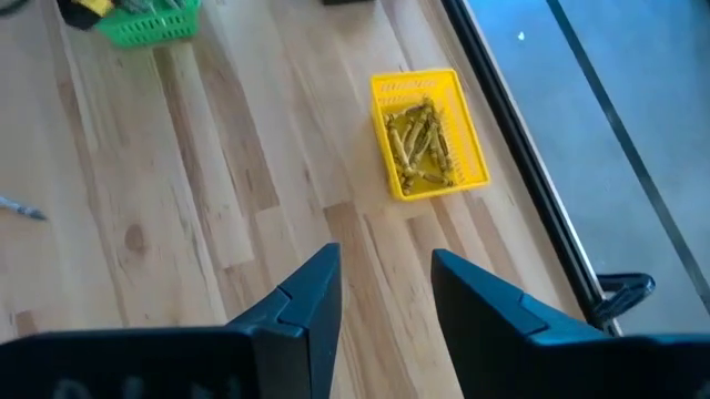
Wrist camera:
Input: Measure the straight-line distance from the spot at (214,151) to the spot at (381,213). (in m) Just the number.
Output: 0.208
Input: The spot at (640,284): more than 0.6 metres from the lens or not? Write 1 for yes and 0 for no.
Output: 0
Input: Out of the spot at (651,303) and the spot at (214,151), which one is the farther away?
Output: spot at (651,303)
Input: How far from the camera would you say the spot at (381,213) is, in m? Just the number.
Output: 0.439
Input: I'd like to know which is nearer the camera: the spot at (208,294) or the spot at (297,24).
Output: spot at (208,294)
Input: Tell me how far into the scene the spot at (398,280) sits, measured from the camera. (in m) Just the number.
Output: 0.424
